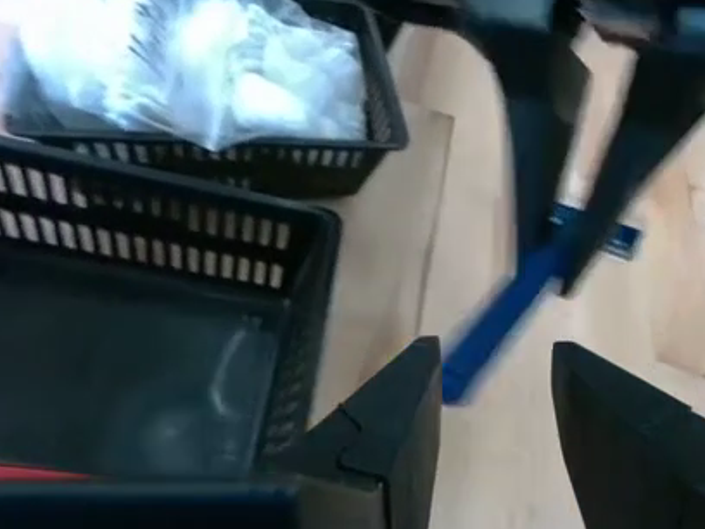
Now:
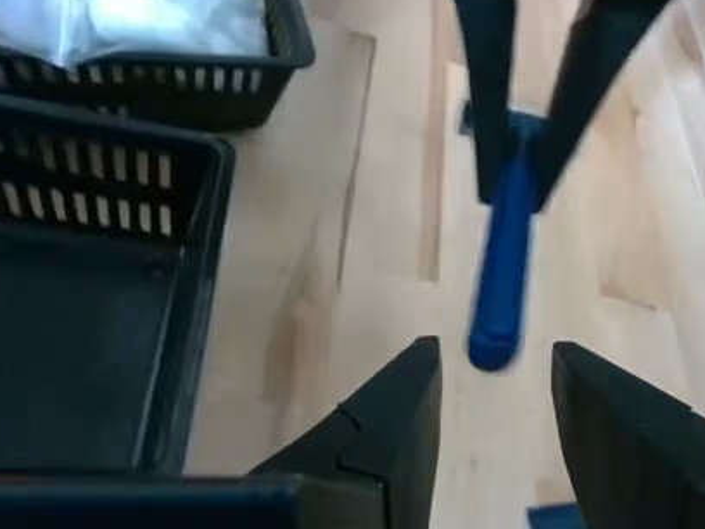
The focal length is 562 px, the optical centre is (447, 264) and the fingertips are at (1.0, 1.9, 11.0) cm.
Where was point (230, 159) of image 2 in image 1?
[337, 228]
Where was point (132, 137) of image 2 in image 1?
[260, 207]
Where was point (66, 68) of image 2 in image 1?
[213, 150]
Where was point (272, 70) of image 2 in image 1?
[371, 150]
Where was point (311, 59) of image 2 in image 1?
[405, 142]
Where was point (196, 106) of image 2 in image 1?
[302, 177]
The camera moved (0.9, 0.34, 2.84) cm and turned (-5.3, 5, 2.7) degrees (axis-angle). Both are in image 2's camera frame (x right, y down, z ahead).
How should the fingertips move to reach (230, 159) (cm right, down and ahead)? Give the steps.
In image 1: (337, 228)
Lens distortion: small
With the camera's turn undone = (337, 228) rotated by (5.3, -5, -2.7) degrees = (281, 181)
Parallax in x = 281 − 230 = 51 px
Pixels from centre = 281 − 447 = -166 px
Depth = (focal length × move right − pixels from centre × move ahead) ÷ parallax = (562 × 0.9 − (-166) × 2.84) ÷ 51 = (505.8 − (-471.44)) ÷ 51 = 977.24 ÷ 51 = 19.2 cm
Right of the camera = (x − centre x) × depth ÷ focal length = (230 − 447) × 19.2 ÷ 562 = -7.4 cm
Down from the camera = (y − centre y) × depth ÷ focal length = (159 − 264) × 19.2 ÷ 562 = -3.6 cm
Offset = (right, down, depth) − fingertips = (-7.4, -3.6, 19.2) − (1.0, 1.9, 11.0) = (-8.4, -5.5, 8.2) cm
Would closing now pinch that exact spot? no
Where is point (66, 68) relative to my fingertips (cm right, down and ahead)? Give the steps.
In image 1: (213, 150)
Lens distortion: small
With the camera's turn undone = (213, 150) rotated by (5.3, -5, -2.7) degrees = (140, 102)
Parallax in x = 140 − 66 = 74 px
Pixels from centre = 140 − 447 = -307 px
Depth = (focal length × move right − pixels from centre × move ahead) ÷ parallax = (562 × 0.9 − (-307) × 2.84) ÷ 74 = (505.8 − (-871.88)) ÷ 74 = 1377.68 ÷ 74 = 18.6 cm
Right of the camera ≈ -12.8 cm
Down from the camera ≈ -6.6 cm
Offset = (right, down, depth) − fingertips = (-12.8, -6.6, 18.6) − (1.0, 1.9, 11.0) = (-13.8, -8.5, 7.6) cm
Would closing now pinch that exact spot? no
